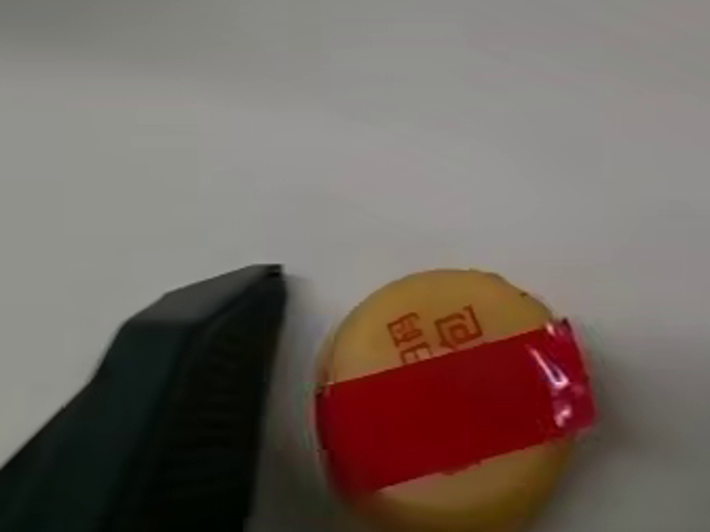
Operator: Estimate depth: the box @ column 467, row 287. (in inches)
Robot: box not found
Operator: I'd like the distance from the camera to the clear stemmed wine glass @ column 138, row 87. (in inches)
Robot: clear stemmed wine glass not visible
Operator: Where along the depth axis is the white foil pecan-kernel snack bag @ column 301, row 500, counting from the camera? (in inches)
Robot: not in frame
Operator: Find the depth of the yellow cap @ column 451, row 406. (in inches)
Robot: around 3 inches
